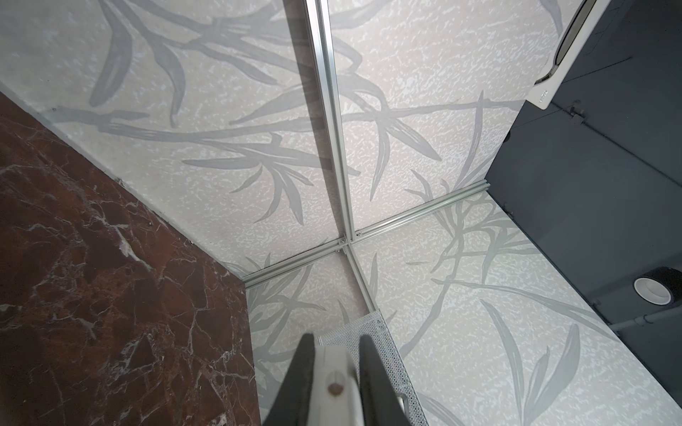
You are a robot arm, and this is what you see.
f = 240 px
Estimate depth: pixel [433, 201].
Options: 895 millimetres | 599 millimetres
895 millimetres
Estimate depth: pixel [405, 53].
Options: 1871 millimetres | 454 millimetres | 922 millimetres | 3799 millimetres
454 millimetres
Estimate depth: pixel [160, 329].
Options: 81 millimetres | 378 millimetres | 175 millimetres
378 millimetres
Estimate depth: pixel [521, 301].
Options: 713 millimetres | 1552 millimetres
713 millimetres
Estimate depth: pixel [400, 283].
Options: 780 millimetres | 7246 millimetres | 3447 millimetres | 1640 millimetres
780 millimetres
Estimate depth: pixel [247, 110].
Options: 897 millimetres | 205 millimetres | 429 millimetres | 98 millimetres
429 millimetres
